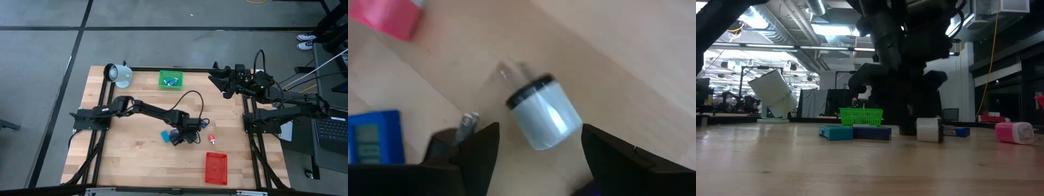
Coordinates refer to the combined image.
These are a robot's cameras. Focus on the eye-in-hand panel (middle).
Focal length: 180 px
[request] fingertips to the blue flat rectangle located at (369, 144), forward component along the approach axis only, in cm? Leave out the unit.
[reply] 1.3
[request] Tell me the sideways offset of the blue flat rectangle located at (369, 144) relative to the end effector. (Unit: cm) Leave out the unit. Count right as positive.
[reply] -12.4
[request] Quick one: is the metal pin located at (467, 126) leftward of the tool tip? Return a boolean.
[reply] true
